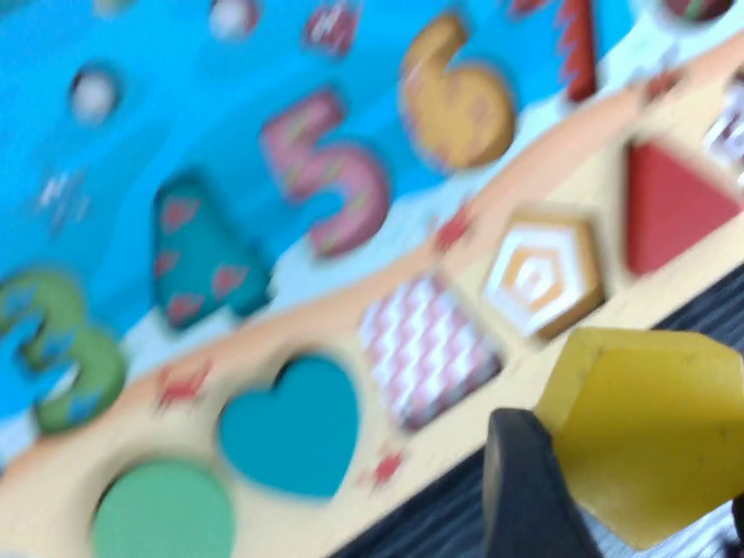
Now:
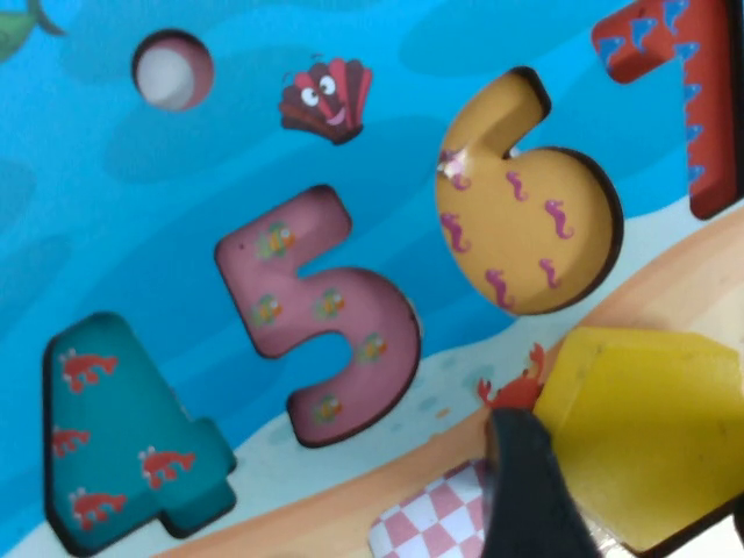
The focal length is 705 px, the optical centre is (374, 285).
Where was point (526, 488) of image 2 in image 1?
on the gripper
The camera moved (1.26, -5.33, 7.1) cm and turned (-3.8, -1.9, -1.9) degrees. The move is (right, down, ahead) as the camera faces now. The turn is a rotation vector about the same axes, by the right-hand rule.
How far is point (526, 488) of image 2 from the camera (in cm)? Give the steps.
Match in image 1: it moves with the camera, so can't triangulate
Depth by eye ≈ 8.7 cm
